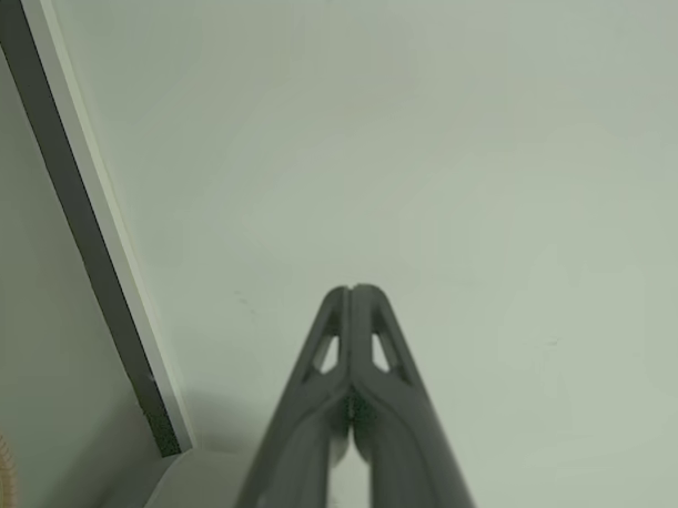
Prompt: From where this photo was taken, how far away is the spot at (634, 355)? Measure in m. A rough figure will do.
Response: About 0.52 m.

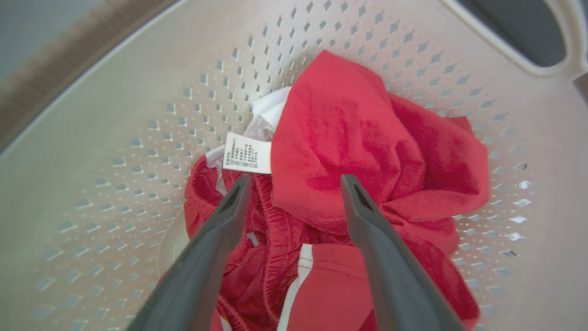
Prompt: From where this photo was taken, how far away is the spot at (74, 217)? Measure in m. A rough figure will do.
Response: About 0.11 m.

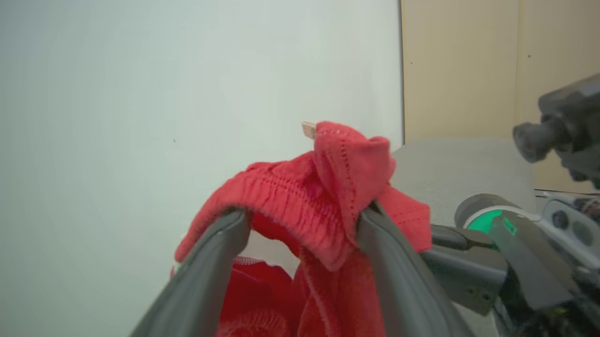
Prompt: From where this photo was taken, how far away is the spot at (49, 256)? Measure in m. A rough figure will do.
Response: About 0.30 m.

